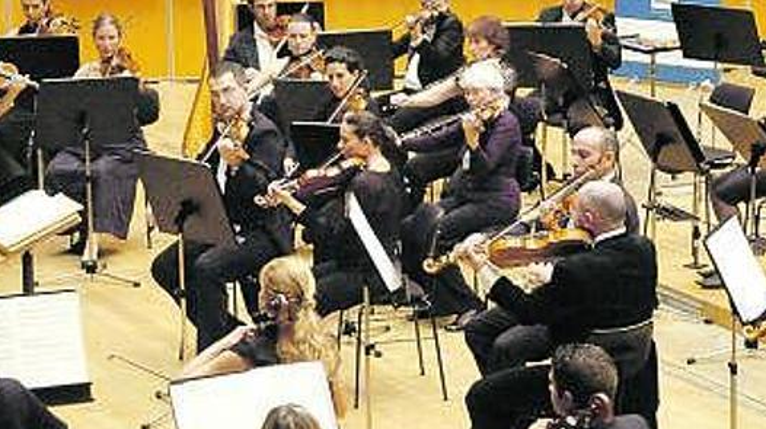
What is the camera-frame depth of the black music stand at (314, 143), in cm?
1045.3
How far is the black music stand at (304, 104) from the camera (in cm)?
1203.1
